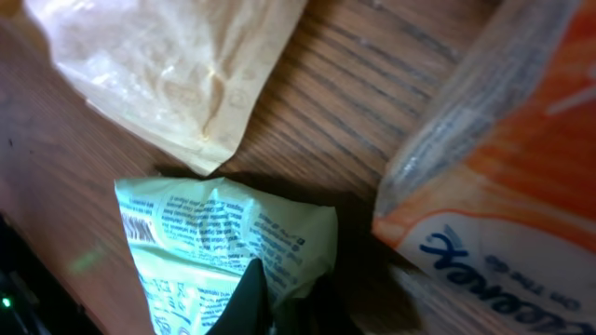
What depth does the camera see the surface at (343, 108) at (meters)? 0.09
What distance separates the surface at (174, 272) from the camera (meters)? 0.11
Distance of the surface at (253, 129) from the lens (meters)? 0.10
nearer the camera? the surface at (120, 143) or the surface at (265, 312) surface at (265, 312)
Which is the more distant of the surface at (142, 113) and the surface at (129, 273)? surface at (129, 273)
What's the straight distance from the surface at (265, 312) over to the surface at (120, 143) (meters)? 0.13
